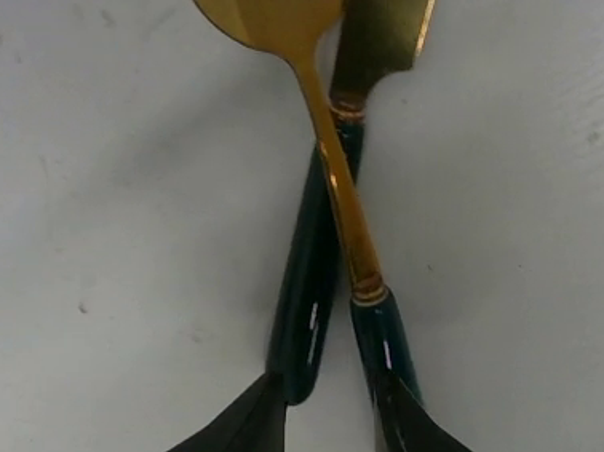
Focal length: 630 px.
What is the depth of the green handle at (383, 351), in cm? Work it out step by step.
True span ~ 1.2 cm
Endpoints: (362, 357), (408, 345)
Span in pixels = sqrt((408 - 362)**2 + (357 - 345)**2) = 48 px
Distance from the camera = focal length * true span / span in pixels = 630 * 1.2 / 48 = 15.8 cm
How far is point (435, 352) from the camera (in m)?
0.166
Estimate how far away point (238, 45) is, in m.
0.129
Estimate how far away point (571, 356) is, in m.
0.160
